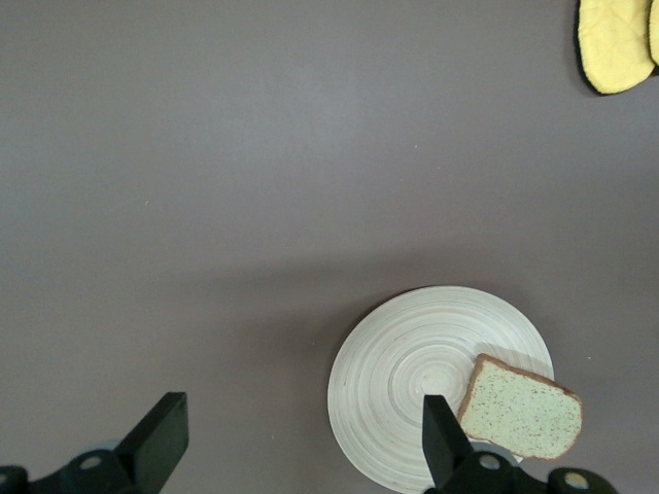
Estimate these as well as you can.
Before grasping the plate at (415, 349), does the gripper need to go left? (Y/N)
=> N
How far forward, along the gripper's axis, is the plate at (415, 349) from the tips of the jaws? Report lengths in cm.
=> 36.6 centimeters
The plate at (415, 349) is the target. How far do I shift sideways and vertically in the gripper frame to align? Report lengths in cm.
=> right by 12.1 centimeters, then down by 10.2 centimeters
